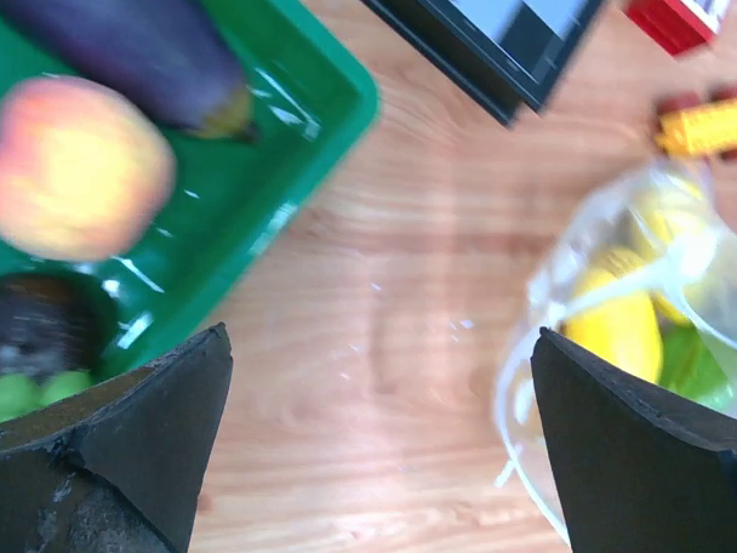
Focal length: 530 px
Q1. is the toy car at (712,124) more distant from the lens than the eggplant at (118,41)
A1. Yes.

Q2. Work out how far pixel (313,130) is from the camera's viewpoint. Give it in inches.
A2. About 12.1 inches.

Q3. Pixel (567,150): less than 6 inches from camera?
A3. No.

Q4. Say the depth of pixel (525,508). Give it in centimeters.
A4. About 37.0 centimeters.

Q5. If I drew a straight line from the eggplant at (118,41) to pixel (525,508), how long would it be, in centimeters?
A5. About 37.3 centimeters.

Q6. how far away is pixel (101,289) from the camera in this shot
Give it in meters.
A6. About 0.276 meters.

